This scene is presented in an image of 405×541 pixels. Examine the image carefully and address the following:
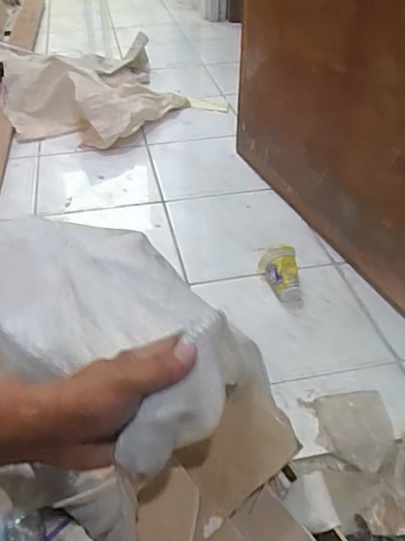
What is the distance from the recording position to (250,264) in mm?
1047

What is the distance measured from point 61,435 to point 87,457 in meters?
0.033

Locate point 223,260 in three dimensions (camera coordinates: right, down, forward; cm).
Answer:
(4.5, -2.2, 106.9)

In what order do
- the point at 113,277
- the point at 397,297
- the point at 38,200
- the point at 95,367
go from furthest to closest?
the point at 38,200
the point at 397,297
the point at 113,277
the point at 95,367

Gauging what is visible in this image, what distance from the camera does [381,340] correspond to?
2.855 feet

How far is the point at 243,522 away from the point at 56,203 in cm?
90.2

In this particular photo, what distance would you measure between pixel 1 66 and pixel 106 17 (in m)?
0.987

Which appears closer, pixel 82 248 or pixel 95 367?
pixel 95 367

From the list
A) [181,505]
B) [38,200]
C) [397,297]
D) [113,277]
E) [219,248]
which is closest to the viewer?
[181,505]

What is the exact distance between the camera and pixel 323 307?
92.8 centimetres

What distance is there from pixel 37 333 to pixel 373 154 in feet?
2.092

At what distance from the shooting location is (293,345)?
858 mm

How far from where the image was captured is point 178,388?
1.265ft

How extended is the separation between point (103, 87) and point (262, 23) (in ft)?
1.814

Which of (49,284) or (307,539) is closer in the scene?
(307,539)

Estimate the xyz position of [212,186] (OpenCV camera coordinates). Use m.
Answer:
(0.023, -0.207, 1.230)

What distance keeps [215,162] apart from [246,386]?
0.886 meters

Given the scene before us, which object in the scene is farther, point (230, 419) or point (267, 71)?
point (267, 71)

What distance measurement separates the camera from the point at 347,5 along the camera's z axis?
81.8 cm

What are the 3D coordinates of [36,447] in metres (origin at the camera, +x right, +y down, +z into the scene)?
(-0.121, 0.128, 0.366)

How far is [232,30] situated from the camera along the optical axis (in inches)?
79.83

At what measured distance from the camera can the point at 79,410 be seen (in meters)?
0.356

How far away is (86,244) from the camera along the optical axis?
2.273ft
